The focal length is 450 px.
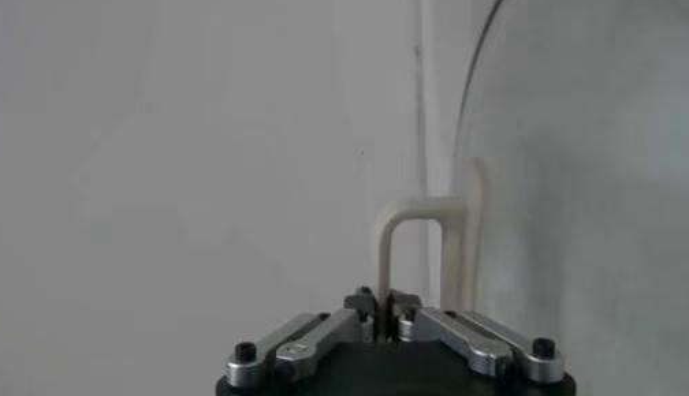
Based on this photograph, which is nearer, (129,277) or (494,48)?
(494,48)

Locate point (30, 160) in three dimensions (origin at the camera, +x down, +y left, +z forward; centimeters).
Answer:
(-4.1, 34.1, 49.3)

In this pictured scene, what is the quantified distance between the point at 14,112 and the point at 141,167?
0.462ft

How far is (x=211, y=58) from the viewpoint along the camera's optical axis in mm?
477

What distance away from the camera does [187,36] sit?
472mm

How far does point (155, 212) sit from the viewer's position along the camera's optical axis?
51.0cm

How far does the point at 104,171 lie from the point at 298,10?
0.901ft

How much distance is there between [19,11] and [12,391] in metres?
0.438

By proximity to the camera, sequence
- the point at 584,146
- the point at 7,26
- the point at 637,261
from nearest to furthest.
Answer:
the point at 637,261 < the point at 584,146 < the point at 7,26

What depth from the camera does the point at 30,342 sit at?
21.18 inches

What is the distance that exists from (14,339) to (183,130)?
0.325 meters

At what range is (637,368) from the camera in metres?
0.162

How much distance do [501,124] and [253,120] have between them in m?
0.299

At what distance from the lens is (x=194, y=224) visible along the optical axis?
0.515m

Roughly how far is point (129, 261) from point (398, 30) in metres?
0.398

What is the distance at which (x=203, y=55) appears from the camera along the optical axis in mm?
476

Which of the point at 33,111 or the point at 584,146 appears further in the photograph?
the point at 33,111

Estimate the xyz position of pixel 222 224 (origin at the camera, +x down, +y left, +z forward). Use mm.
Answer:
(30, 139, 516)

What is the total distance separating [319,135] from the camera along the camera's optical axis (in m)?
0.499

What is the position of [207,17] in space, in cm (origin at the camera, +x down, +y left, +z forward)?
(-18.9, 14.3, 46.9)

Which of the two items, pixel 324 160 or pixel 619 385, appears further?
pixel 324 160

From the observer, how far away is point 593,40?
0.561 ft

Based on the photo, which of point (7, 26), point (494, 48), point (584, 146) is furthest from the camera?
point (7, 26)
